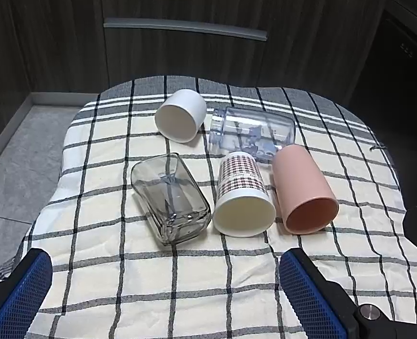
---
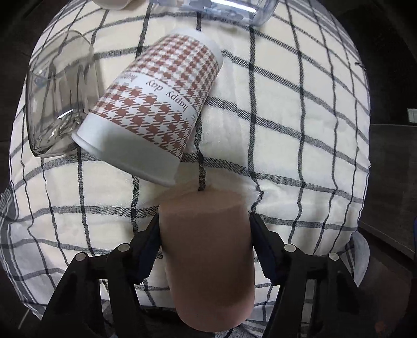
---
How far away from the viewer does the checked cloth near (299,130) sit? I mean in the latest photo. 13.8 cm
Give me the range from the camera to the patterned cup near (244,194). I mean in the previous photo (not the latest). 32.0 cm
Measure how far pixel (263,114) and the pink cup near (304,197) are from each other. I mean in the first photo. 14.8 cm
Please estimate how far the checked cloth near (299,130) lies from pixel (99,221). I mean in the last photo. 22.1 cm
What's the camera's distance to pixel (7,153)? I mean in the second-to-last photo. 100.1 cm
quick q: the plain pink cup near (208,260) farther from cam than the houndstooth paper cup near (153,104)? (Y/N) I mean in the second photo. Y
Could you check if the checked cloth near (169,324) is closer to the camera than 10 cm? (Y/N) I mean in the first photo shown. N
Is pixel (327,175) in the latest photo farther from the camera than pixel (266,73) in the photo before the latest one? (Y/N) N
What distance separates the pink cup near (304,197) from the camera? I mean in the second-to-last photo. 33.2 cm
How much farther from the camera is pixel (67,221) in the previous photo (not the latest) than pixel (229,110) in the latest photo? 20.6 cm
